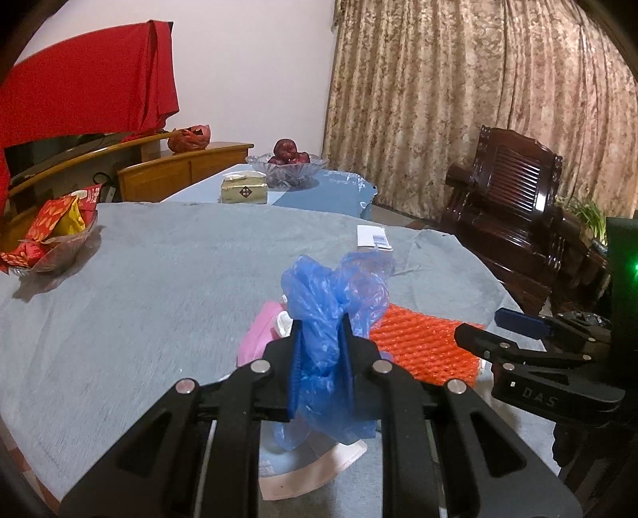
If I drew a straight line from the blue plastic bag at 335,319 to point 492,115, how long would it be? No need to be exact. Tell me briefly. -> ~213 cm
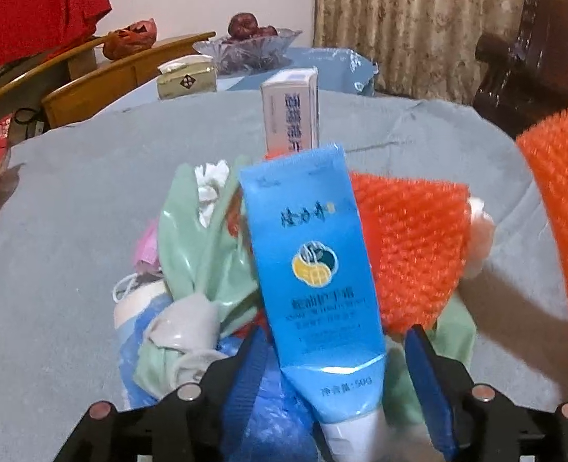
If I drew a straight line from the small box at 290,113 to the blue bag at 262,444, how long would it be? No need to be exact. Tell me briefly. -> ~18 cm
